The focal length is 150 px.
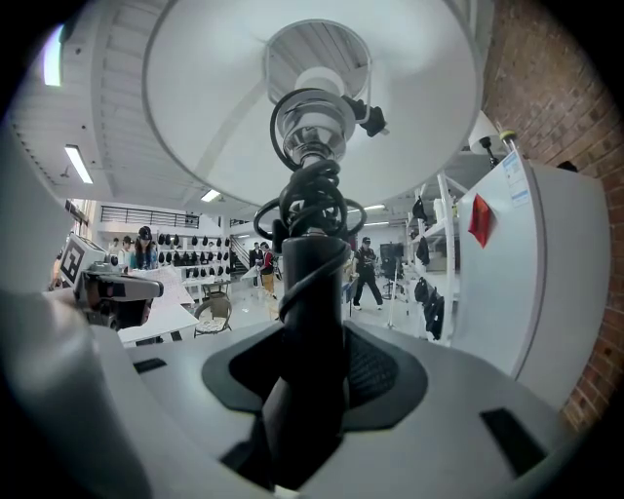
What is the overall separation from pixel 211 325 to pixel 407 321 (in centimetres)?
305.6

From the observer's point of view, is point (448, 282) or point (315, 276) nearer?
point (315, 276)

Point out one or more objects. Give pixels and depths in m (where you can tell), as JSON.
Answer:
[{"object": "black stem", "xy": [311, 293], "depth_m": 0.080}, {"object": "black cord", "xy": [312, 211]}, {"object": "white shade", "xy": [195, 97]}]

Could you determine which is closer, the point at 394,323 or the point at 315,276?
the point at 315,276

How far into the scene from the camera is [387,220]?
4404mm

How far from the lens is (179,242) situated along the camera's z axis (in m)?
2.976

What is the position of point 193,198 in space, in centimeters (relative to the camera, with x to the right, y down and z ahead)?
(-301.8, -130.5, 291.5)

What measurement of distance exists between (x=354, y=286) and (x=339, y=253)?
8.640 ft

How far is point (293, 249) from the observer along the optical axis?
8.4 centimetres

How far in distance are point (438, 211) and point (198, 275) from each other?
4.787m

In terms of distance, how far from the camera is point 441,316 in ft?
2.164

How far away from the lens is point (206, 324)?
152.5 cm

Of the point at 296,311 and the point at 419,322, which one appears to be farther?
the point at 419,322

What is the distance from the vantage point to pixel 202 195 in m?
2.826

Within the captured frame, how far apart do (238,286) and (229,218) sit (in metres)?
2.294

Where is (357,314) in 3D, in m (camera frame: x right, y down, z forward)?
(0.834, 1.279, 2.804)

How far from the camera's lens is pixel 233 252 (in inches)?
183.83

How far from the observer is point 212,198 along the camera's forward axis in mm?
2739
